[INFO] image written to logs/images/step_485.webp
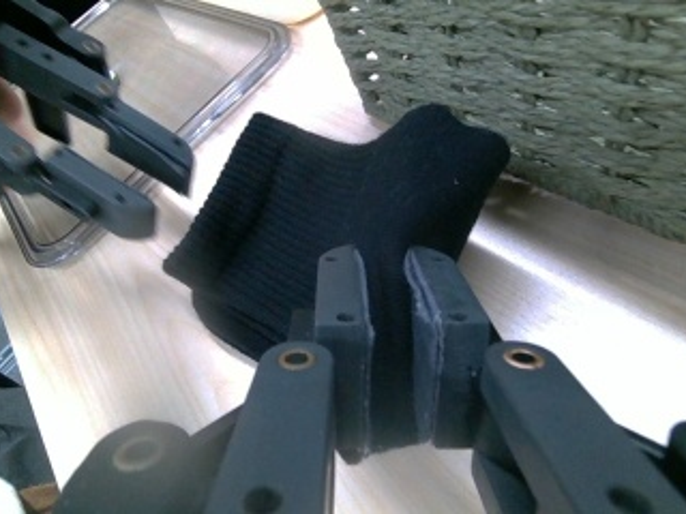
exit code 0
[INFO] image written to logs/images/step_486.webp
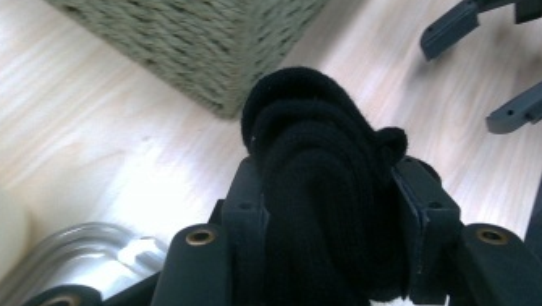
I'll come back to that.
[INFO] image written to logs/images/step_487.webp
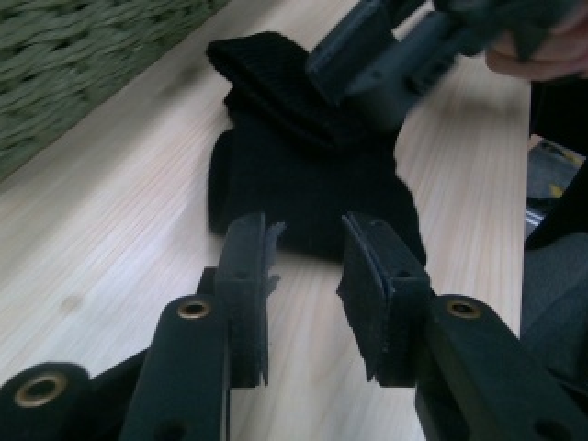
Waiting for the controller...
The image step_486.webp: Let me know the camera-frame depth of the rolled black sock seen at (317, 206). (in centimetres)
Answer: About 7.5 centimeters.
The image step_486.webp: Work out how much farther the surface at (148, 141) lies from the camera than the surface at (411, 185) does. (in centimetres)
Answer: About 11.7 centimeters.
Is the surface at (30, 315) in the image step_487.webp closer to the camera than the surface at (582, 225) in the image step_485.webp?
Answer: Yes.
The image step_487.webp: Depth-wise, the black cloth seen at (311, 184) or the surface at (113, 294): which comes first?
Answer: The surface at (113, 294).
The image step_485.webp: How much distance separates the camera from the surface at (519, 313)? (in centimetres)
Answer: About 14.6 centimeters.
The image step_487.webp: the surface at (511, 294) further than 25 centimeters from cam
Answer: No.
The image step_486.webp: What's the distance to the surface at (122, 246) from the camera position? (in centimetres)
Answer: About 17.7 centimeters.
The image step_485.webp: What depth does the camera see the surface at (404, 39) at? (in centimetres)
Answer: About 16.1 centimeters.
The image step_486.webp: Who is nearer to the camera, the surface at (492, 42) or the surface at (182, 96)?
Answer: The surface at (182, 96).
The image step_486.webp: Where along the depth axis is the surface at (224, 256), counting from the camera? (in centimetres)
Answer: About 6.6 centimeters.
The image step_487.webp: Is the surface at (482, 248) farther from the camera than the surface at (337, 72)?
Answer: Yes.
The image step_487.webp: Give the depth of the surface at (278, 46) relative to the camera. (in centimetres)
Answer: About 18.3 centimeters.
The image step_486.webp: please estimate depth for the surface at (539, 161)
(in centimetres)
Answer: About 24.5 centimeters.
